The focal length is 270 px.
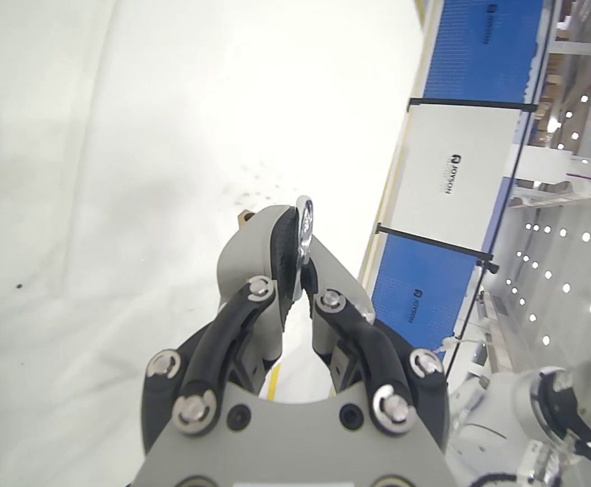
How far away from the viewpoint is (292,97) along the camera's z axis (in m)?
0.230

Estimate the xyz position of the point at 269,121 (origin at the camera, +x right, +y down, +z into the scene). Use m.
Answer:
(-0.022, -0.102, 0.217)

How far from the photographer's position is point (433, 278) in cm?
290.2

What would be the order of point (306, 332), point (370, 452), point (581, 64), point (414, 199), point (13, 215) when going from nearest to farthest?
point (370, 452), point (13, 215), point (306, 332), point (414, 199), point (581, 64)

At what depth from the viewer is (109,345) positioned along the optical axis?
17.2 cm

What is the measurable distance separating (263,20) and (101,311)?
22.0cm

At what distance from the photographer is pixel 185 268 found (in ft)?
0.657

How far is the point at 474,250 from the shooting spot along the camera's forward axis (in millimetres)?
2639

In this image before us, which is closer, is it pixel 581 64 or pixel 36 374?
pixel 36 374

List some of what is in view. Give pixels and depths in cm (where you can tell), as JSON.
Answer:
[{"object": "key", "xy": [305, 220]}, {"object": "desk", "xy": [67, 173], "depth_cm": 12.2}, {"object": "lock", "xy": [246, 216]}]

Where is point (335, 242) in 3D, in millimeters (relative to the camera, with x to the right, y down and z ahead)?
(65, -2, 438)

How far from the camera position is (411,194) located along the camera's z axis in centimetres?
292.3

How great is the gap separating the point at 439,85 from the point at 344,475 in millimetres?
3373

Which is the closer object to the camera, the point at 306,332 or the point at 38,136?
the point at 38,136

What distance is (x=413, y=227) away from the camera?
295.8 cm

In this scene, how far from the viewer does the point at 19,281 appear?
0.121 m

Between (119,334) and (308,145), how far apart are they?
0.231 metres

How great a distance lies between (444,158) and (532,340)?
5.568 m
